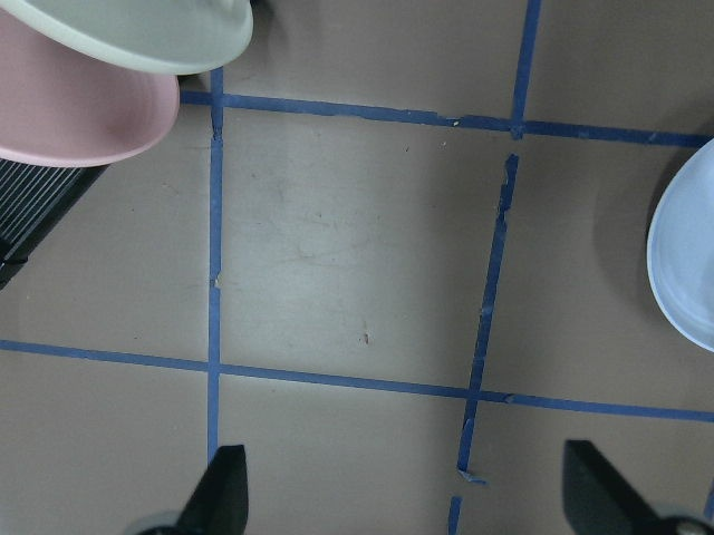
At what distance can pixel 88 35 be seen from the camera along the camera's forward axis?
0.252 meters

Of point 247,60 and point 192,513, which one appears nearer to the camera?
point 192,513

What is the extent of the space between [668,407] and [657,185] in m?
0.205

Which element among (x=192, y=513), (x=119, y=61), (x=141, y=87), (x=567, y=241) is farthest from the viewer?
(x=567, y=241)

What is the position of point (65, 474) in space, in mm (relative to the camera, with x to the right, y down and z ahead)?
(-301, 209, 526)

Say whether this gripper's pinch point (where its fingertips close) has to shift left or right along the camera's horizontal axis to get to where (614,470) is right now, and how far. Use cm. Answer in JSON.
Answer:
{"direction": "right", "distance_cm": 4.9}

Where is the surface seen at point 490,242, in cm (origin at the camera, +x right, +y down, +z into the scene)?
(11.0, -2.3, 43.7)

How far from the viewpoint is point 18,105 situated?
311mm

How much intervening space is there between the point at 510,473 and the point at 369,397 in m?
0.156

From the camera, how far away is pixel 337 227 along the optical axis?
0.442m

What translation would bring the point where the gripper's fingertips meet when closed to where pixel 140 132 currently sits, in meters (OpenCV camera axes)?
(-0.160, -0.150, 0.187)

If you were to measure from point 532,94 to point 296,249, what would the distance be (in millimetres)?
229

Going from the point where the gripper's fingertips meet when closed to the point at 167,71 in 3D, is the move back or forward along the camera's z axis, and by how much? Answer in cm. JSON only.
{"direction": "forward", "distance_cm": 12.8}

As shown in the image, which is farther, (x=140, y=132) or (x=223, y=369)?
(x=223, y=369)

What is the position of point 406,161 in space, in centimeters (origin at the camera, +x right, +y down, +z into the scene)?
(3.8, -8.9, 42.3)

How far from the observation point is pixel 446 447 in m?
0.494

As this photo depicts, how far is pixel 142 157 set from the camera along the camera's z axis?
1.424 feet

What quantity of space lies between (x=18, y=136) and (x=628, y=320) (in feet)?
1.544

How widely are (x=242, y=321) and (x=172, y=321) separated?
65 millimetres

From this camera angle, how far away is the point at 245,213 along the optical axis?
0.443m

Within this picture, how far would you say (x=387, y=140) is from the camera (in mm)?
420

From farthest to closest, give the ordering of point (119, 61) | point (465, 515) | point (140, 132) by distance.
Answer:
point (465, 515) > point (140, 132) > point (119, 61)

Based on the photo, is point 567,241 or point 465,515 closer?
point 567,241

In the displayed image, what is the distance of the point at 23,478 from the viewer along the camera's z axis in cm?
53.1

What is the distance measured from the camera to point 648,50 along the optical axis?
1.280 feet

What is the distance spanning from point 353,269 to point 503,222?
133 millimetres

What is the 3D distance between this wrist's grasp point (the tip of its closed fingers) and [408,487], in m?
0.384
